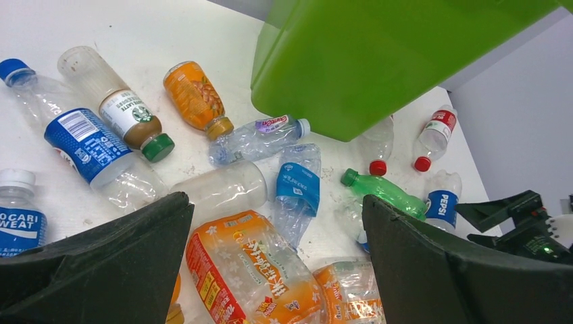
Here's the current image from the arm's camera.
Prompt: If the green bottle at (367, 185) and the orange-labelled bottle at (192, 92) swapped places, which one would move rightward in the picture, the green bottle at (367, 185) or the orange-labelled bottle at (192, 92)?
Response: the orange-labelled bottle

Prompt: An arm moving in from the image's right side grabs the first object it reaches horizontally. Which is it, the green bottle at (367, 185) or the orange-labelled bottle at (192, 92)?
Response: the green bottle

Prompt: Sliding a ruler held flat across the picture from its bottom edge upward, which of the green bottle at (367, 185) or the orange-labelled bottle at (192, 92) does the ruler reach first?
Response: the green bottle

